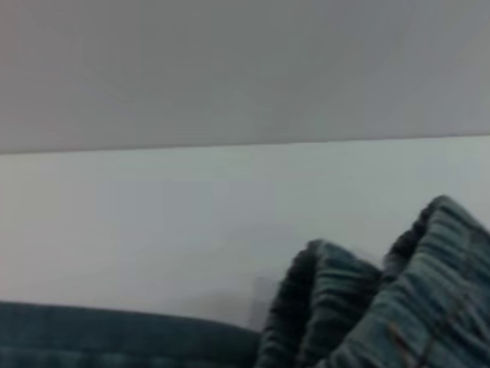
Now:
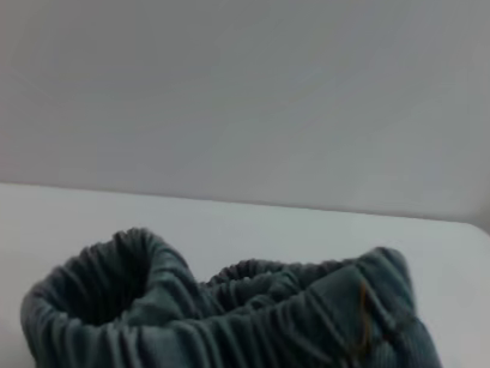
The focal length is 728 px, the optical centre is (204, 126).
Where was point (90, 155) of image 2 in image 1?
[338, 115]
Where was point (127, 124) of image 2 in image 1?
[368, 84]
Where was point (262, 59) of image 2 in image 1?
[487, 4]
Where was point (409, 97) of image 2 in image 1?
out of view
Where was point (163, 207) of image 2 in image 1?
[405, 153]
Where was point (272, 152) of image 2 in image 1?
out of view
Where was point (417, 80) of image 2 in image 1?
out of view
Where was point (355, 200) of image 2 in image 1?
out of view
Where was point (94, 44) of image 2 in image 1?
[338, 21]
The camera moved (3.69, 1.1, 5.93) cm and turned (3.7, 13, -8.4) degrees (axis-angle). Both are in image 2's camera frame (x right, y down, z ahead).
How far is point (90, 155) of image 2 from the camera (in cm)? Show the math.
In image 1: (338, 115)
Lens distortion: small
Without the rotation = (338, 115) rotated by (-3.7, -13, 8.4) degrees = (169, 169)
Parallax in x = 169 - 90 = 79 px
Pixels from centre = 169 - 204 = -35 px
Depth = (focal length * move right - pixels from centre * move ahead) / parallax = (728 * 3.69 - (-35) * 5.93) / 79 = (2686.32 - (-207.55)) / 79 = 2893.87 / 79 = 36.6 cm
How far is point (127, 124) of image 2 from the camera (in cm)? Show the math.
In image 1: (368, 84)
Lens distortion: small
Without the rotation = (368, 84) rotated by (-3.7, -13, 8.4) degrees = (201, 143)
Parallax in x = 201 - 127 = 74 px
Pixels from centre = 201 - 204 = -3 px
Depth = (focal length * move right - pixels from centre * move ahead) / parallax = (728 * 3.69 - (-3) * 5.93) / 74 = (2686.32 - (-17.79)) / 74 = 2704.11 / 74 = 36.5 cm
